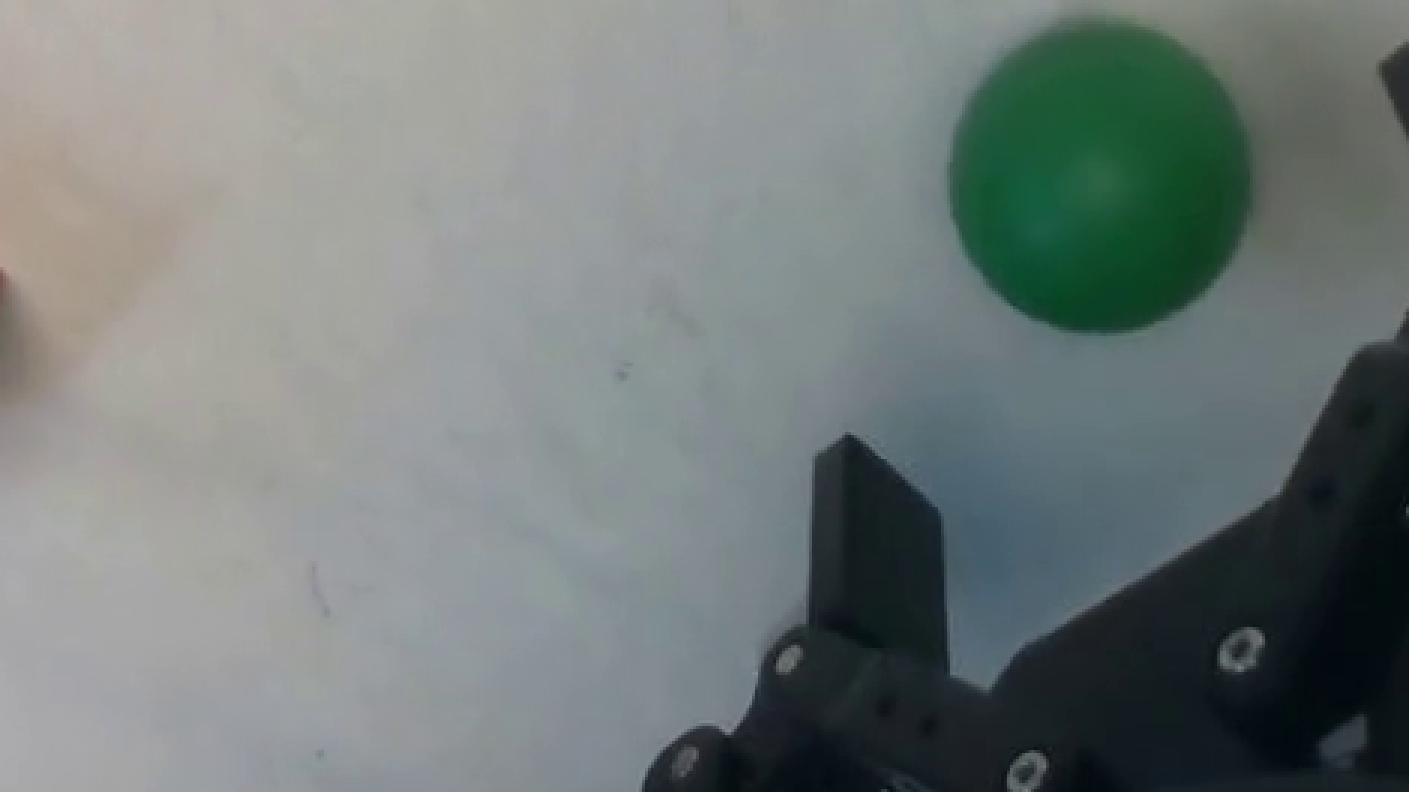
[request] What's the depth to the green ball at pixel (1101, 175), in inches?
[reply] Approximately 9.8 in.
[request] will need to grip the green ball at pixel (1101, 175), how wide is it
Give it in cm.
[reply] Around 4.3 cm, I'd say.
